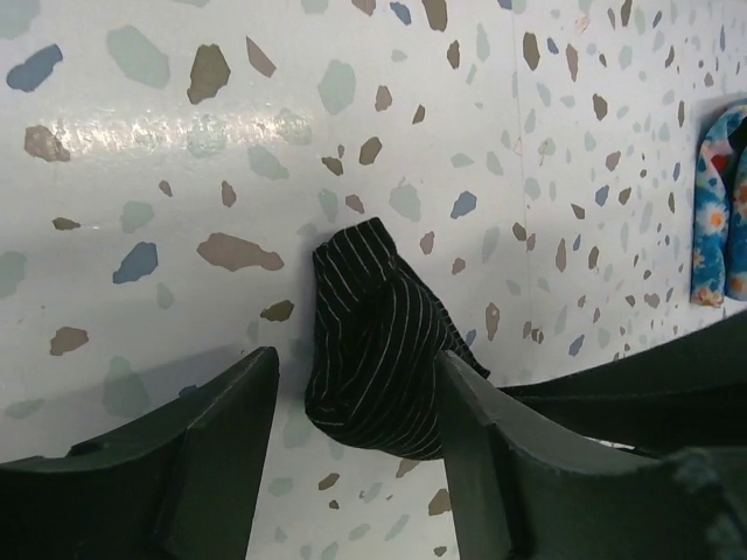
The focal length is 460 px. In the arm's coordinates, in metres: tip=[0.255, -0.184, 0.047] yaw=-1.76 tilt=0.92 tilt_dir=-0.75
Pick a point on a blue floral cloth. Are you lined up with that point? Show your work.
Blue floral cloth: pixel (719, 232)
Where the gripper would land if lowered straight down: (325, 346)
Offset right in the image ≈ 0.395 m
Offset up in the image ≈ 0.046 m
Image right, in the arm's axes = (cos(yaw), sin(yaw)) = (cos(-1.76), sin(-1.76)) = (-0.188, -0.982)
Image up, in the arm's axes = (-sin(yaw), cos(yaw)) = (0.982, -0.188)
Move = offset right × image right + offset up × image up = 0.395 × (-0.188, -0.982) + 0.046 × (0.982, -0.188) = (-0.029, -0.397) m
Goal = tip + move = (0.255, -0.184) + (-0.029, -0.397) = (0.226, -0.581) m
Length of the move = √((-0.029)² + (-0.397)²) = 0.398 m
Lined up (within 0.02 m)? 0.398 ≥ 0.02, so no
